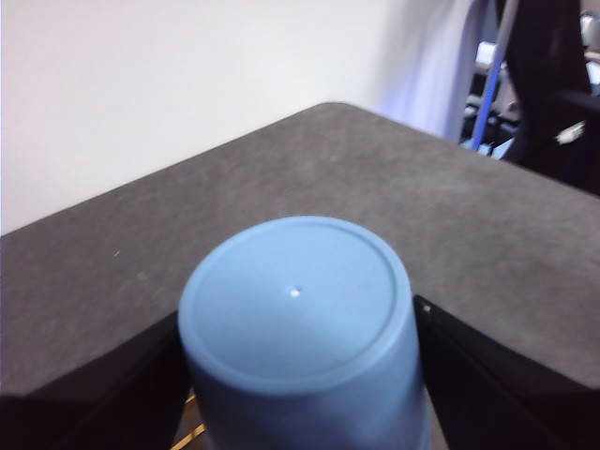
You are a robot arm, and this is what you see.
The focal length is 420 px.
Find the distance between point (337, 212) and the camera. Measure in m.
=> about 0.596 metres
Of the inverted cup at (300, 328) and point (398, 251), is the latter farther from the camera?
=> yes
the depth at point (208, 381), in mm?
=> about 88 millimetres
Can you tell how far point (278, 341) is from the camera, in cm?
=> about 9.0 centimetres
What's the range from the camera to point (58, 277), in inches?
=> about 19.7 inches
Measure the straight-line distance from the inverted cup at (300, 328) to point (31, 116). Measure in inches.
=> about 22.1 inches
